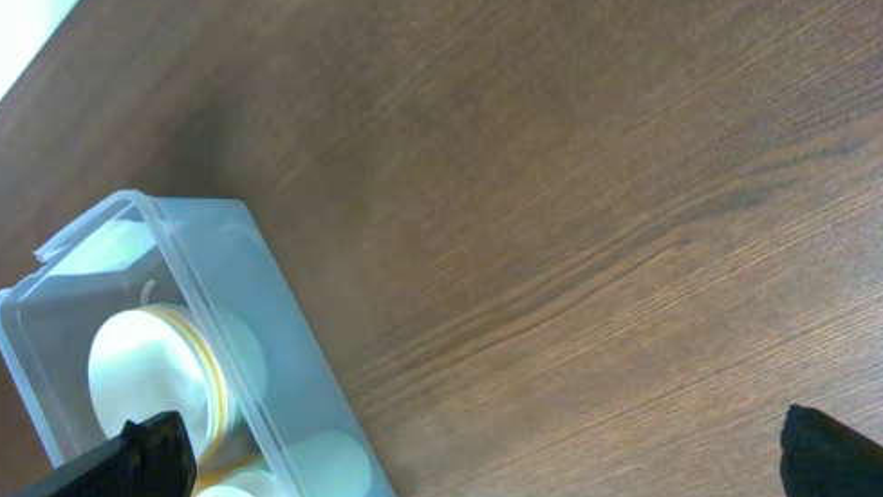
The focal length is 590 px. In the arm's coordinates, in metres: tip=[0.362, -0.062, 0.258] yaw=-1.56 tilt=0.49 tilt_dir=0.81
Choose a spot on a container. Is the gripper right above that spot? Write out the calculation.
Container: at (203, 248)
Where the gripper would land: (638, 250)
Error right in the picture ≈ -0.266 m
Error up in the picture ≈ -0.005 m
Picture right, in the arm's axes = (cos(yaw), sin(yaw)) = (cos(-1.56), sin(-1.56)) = (0.011, -1.000)
Picture up, in the arm's axes = (-sin(yaw), cos(yaw)) = (1.000, 0.011)
Move = error right × picture right + error up × picture up = -0.266 × (0.011, -1.000) + (-0.005) × (1.000, 0.011) = (-0.008, 0.266) m
Goal = tip + move = (0.362, -0.062) + (-0.008, 0.266) = (0.354, 0.204) m
Length of the move = √((-0.008)² + 0.266²) = 0.266 m
Lined up (within 0.02 m)? 0.266 ≥ 0.02, so no
